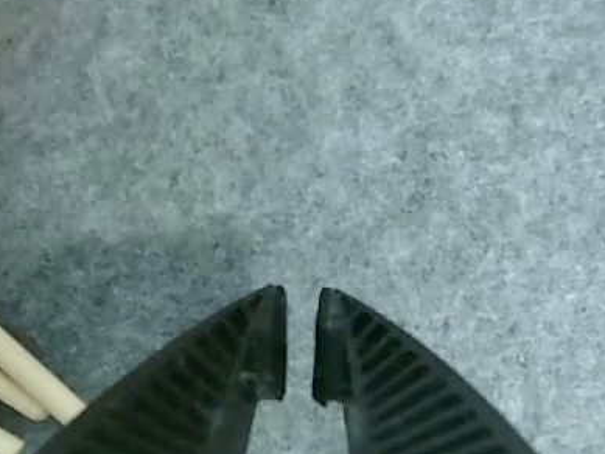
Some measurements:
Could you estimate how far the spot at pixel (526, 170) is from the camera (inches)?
about 6.0 in

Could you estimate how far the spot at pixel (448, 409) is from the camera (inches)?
about 3.8 in

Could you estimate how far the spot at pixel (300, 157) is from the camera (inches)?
about 6.0 in

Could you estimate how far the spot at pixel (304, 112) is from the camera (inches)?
about 6.0 in

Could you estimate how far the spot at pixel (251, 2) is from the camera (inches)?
about 6.1 in

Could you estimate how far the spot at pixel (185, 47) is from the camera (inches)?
about 6.1 in

